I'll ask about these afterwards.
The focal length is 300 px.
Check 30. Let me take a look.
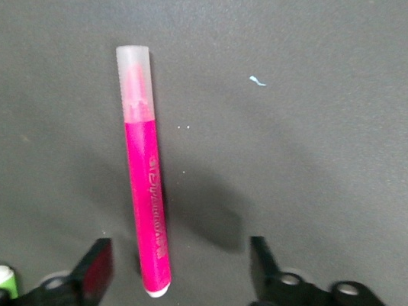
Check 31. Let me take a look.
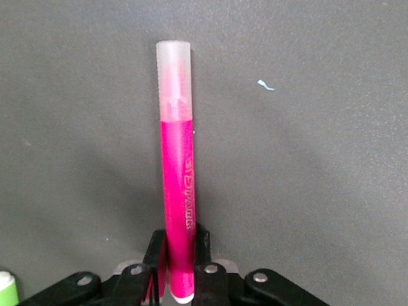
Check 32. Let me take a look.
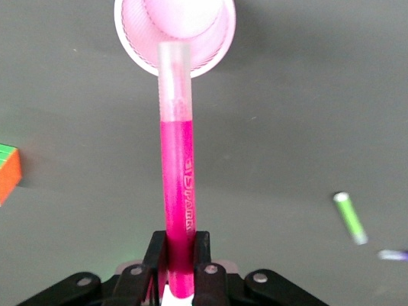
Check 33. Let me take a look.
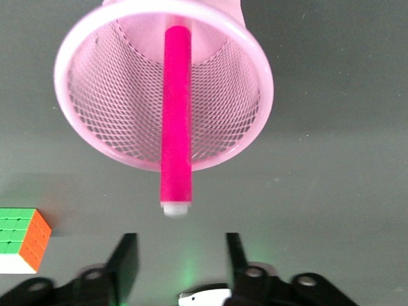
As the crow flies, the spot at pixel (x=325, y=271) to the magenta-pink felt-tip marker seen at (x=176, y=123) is 52cm.
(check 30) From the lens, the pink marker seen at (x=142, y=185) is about 15cm away.
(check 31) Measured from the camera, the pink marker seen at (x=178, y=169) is 14cm away.
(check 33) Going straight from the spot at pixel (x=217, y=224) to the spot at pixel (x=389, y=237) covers 26cm.
